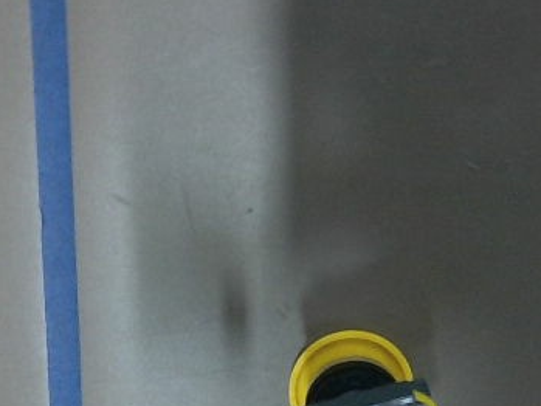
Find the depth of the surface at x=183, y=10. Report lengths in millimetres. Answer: 211 mm
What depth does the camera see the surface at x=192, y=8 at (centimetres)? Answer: 21 cm
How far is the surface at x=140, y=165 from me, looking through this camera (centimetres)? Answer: 22 cm
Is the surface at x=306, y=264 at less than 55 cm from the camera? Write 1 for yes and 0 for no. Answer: 1
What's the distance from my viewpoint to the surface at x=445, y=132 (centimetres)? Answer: 21 cm
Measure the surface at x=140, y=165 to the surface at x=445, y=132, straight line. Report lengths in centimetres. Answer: 9 cm
